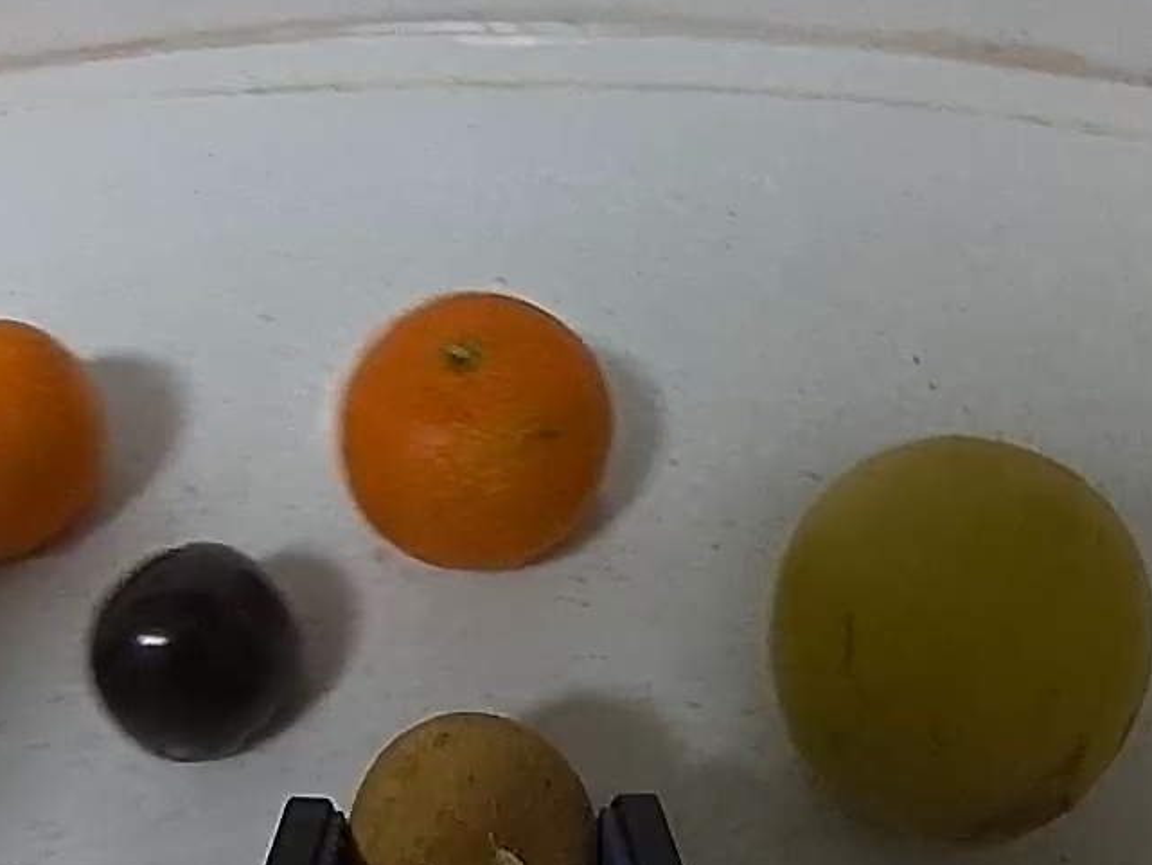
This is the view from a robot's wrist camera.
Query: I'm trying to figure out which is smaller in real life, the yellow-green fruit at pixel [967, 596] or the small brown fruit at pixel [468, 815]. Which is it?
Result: The small brown fruit
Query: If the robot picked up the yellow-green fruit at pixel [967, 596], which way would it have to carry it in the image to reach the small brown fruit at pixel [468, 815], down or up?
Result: Down
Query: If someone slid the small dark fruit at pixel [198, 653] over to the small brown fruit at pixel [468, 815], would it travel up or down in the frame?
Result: Down
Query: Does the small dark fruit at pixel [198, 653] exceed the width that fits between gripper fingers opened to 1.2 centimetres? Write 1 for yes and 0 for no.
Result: 1
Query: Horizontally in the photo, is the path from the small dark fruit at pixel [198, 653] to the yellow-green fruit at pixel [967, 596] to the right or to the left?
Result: Right
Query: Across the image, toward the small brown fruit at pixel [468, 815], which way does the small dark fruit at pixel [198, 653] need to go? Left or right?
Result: Right
